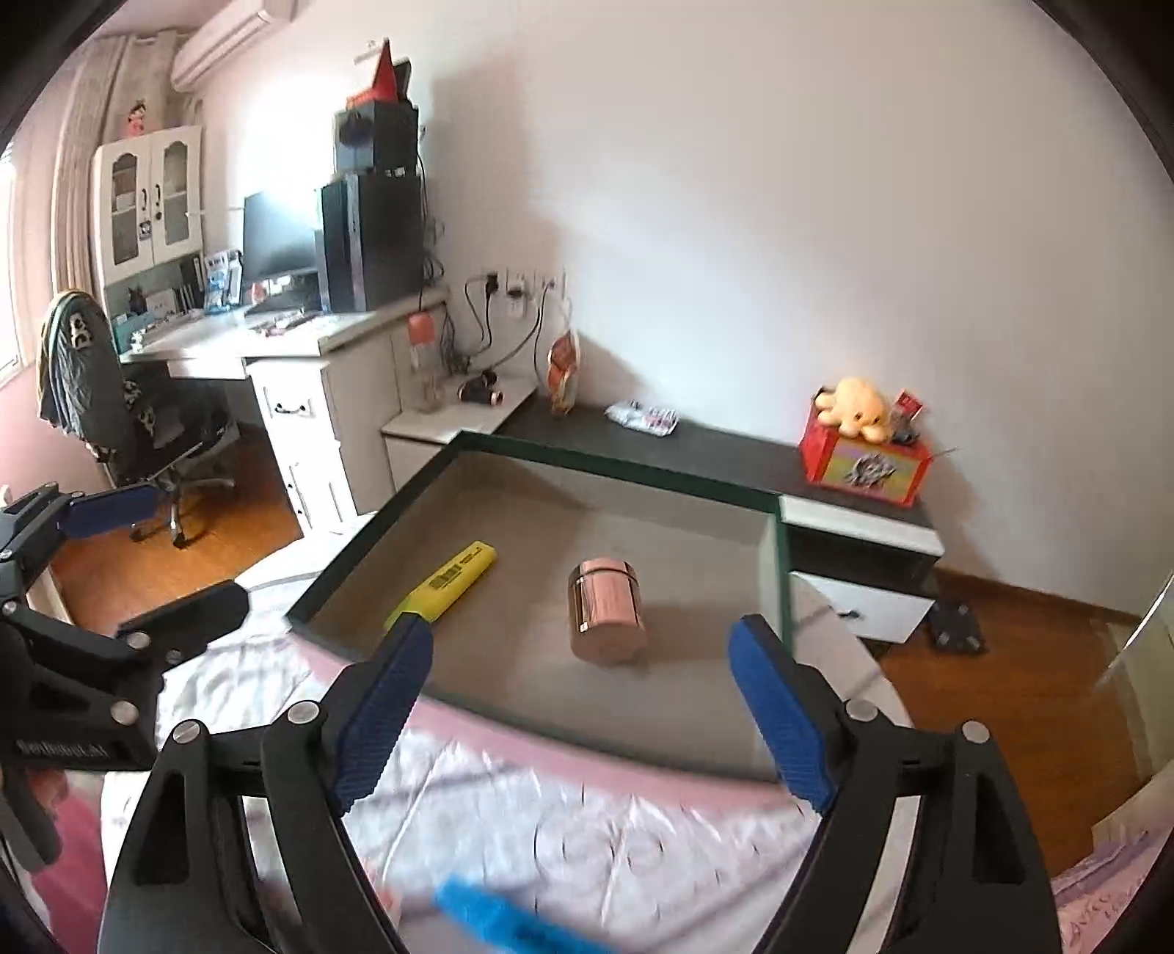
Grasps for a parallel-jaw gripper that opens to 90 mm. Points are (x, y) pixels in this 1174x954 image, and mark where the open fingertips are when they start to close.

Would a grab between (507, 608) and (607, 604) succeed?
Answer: No

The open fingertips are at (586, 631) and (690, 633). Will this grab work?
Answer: No

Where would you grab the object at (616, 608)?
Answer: [[549, 612], [652, 626]]

